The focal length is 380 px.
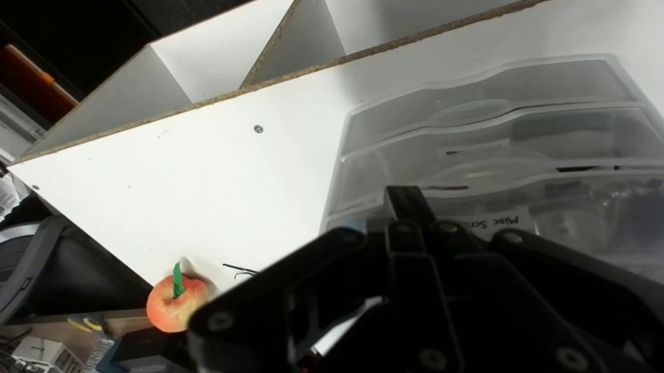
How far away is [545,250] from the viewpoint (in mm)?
112

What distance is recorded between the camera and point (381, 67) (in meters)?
0.268

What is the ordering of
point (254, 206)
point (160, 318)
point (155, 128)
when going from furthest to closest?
point (160, 318), point (254, 206), point (155, 128)

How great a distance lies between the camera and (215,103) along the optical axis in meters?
0.315

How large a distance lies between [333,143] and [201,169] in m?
0.141

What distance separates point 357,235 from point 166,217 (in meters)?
0.377

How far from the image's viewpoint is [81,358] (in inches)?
43.39

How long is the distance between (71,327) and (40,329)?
0.387ft

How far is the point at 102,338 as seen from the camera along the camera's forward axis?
97.7cm

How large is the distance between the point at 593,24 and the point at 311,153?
0.706 feet

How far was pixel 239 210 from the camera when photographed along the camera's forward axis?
40.7 centimetres

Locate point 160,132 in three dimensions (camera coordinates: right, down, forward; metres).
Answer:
(-0.158, -0.051, 0.348)

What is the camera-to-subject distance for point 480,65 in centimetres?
25.5

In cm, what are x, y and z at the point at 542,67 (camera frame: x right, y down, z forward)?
(13.3, -7.7, 24.2)

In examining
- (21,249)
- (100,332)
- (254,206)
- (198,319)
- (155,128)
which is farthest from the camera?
(21,249)

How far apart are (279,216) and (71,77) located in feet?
2.799

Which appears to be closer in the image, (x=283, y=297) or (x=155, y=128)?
(x=283, y=297)

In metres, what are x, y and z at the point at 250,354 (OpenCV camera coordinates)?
(-0.019, 0.037, 0.086)

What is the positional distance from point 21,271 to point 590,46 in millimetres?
1302

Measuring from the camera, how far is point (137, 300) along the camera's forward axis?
1.325 m

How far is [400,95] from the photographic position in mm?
274

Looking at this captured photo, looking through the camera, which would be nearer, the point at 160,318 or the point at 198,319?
the point at 198,319

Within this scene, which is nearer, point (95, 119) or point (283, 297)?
point (283, 297)
